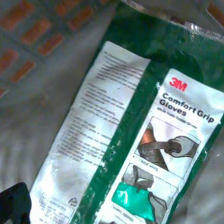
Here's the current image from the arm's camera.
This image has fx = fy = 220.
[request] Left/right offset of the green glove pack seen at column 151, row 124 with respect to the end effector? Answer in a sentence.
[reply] The lateral shift required before the jaws line up with the green glove pack seen at column 151, row 124 is 1.3 cm right.
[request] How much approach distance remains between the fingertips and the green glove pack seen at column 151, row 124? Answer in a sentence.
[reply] In the pointing direction, the distance still to close between the jaws and the green glove pack seen at column 151, row 124 is 10.6 cm.
